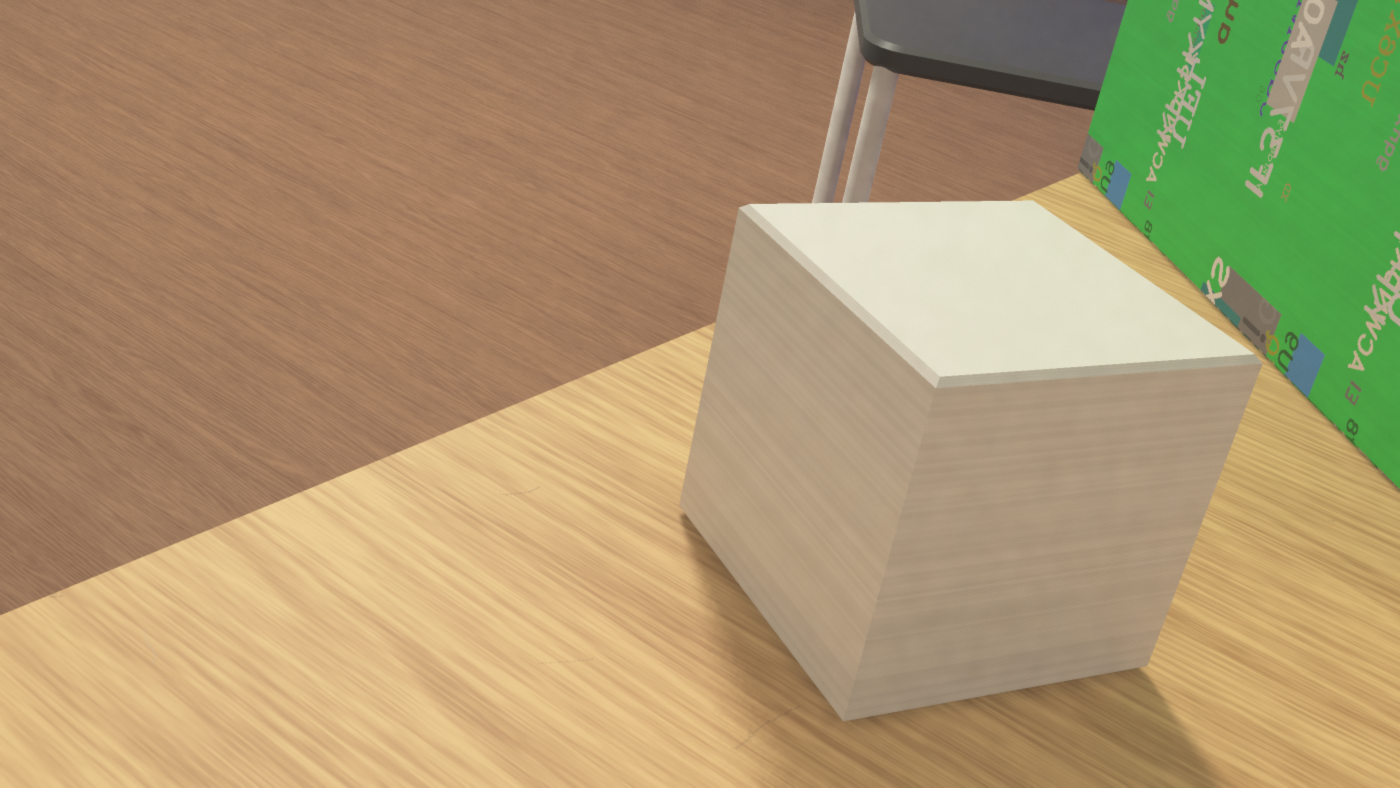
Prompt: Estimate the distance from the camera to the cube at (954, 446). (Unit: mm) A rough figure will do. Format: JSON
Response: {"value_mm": 195}

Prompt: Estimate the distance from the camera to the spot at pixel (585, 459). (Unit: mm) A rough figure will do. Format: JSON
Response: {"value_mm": 260}

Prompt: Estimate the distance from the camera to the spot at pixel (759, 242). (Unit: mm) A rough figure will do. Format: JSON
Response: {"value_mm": 223}

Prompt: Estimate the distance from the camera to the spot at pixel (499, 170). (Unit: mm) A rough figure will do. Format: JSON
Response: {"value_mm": 2461}

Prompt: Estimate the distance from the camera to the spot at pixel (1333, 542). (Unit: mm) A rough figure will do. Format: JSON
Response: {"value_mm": 279}

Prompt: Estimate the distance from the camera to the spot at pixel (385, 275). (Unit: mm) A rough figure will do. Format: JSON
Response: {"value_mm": 2075}

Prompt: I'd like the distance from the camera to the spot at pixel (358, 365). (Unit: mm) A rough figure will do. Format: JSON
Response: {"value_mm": 1857}

